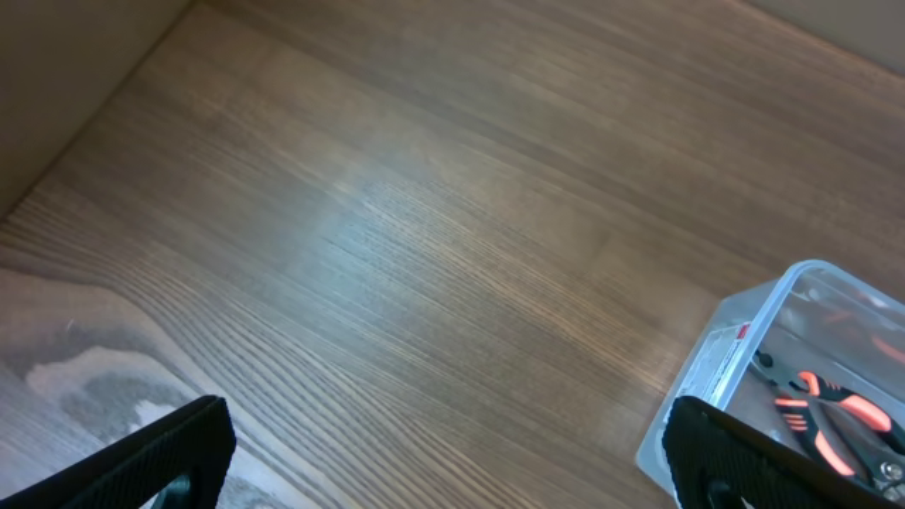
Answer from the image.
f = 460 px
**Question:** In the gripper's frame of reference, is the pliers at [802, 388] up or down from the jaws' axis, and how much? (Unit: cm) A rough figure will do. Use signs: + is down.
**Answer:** 18

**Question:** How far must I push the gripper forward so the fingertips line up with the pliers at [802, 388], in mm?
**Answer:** 210

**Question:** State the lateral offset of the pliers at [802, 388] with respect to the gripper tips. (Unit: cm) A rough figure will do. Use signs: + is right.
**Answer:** 28

